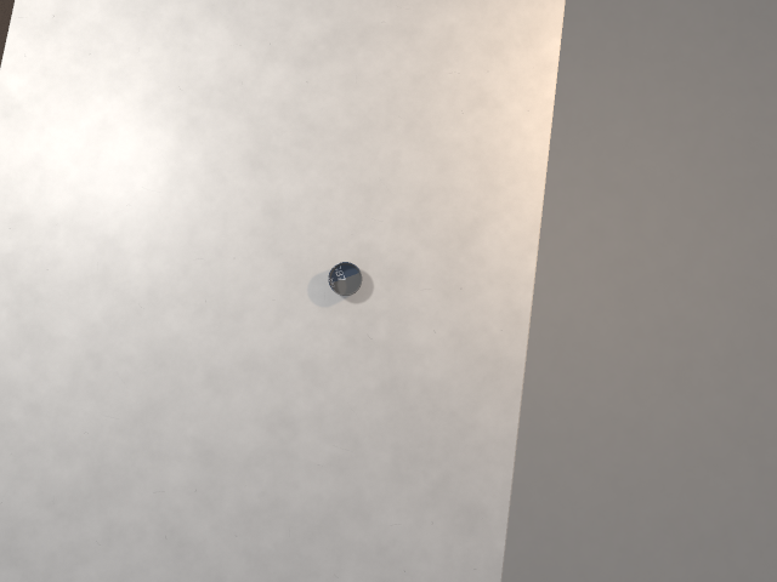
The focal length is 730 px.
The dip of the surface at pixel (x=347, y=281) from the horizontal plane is 0°.
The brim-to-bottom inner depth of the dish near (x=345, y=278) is 13 millimeters.
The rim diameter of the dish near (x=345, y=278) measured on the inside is 48 millimeters.
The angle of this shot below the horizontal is 82°.
